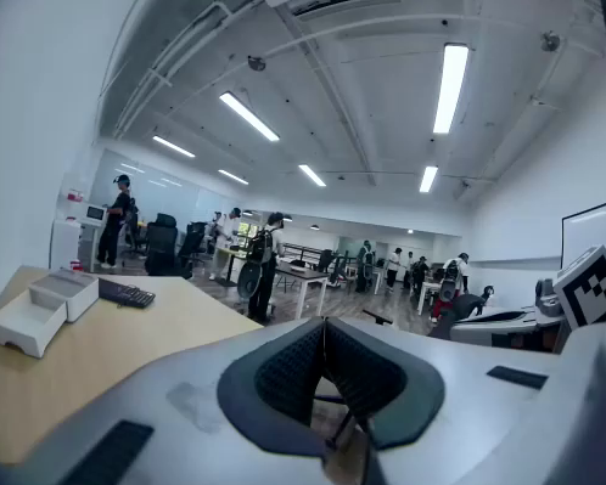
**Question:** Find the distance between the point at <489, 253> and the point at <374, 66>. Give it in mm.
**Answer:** 3757

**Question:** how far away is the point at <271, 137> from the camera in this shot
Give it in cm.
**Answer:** 277.5

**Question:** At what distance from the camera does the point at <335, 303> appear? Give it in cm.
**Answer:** 379.6

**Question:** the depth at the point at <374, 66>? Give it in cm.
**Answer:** 158.7

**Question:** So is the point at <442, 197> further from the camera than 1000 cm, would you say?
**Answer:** no

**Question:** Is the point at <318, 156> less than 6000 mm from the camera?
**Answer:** yes

